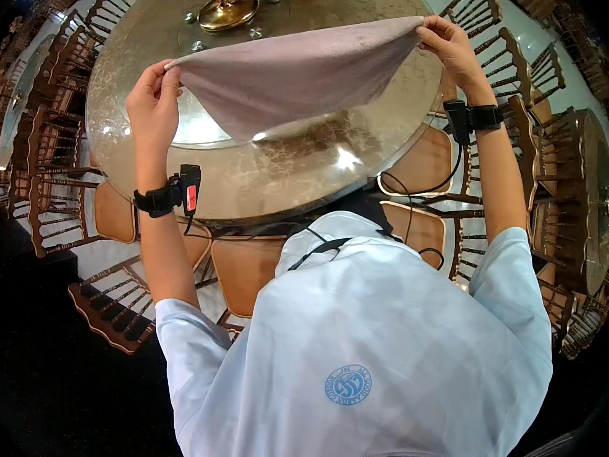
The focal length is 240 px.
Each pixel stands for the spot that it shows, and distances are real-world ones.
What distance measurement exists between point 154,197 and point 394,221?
32.43 inches

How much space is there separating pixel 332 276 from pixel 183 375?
235mm

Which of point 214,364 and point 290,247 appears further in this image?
point 290,247

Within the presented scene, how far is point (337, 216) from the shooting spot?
1.761 ft

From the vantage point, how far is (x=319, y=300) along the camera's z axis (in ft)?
0.97

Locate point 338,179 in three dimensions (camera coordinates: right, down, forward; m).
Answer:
(0.090, -0.127, 0.600)

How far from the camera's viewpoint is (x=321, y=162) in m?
0.60

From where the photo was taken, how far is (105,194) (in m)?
0.85

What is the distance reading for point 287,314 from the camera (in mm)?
294

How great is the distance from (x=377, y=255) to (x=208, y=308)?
4.110 ft

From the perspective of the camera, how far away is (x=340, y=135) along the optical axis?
0.60 meters

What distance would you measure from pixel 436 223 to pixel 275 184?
29.20 inches

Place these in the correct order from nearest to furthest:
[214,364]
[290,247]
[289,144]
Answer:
[214,364], [290,247], [289,144]

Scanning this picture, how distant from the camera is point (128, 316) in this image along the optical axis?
0.63 meters

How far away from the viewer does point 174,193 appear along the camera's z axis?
268mm

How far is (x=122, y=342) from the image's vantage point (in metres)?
0.53

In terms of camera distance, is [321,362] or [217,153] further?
[217,153]

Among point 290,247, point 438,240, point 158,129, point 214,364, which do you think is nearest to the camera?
point 158,129

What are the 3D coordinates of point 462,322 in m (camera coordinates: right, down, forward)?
(0.174, 0.103, 0.199)

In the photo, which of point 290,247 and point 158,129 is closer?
point 158,129

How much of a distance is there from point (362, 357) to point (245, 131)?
464 mm

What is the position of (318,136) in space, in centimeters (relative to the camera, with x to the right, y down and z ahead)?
(3.9, -24.5, 59.8)

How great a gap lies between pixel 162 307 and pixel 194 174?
189 mm
